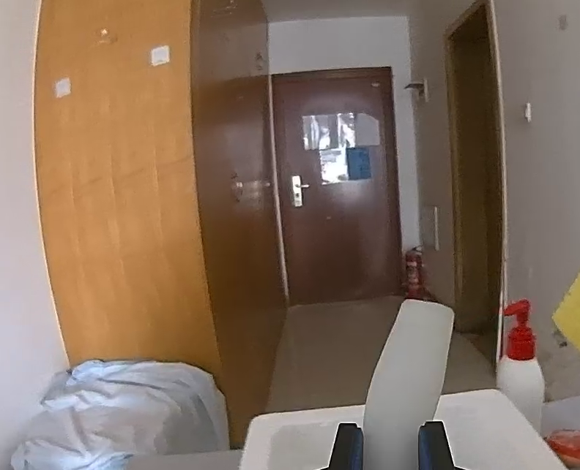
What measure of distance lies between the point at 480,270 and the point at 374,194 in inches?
53.28

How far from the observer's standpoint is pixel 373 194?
12.530 feet

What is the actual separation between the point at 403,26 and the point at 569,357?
3.241m

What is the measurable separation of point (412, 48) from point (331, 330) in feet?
8.023

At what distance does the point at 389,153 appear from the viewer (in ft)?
12.391

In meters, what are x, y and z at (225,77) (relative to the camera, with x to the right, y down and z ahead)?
(-0.300, -0.681, 1.863)

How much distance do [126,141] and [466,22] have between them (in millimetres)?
1930

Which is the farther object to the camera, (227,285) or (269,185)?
(269,185)

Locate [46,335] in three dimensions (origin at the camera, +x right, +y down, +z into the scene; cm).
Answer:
(-84.1, 29.0, 134.6)

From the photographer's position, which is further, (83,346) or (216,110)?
(216,110)

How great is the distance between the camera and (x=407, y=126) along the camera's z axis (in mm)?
3735

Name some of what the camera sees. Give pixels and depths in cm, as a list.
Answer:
- dark brown door [337,183]: 382.8 cm
- tall wooden wardrobe [129,118]: 134.4 cm
- white foam sheet [407,395]: 12.1 cm

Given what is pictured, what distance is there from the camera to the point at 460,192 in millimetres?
2674

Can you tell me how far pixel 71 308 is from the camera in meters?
1.428

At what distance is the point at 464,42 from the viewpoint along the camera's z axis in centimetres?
251.1

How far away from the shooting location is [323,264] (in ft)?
12.801

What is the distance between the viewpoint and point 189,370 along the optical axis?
135.8 cm

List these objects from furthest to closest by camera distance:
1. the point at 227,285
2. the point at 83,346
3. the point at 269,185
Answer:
the point at 269,185, the point at 227,285, the point at 83,346
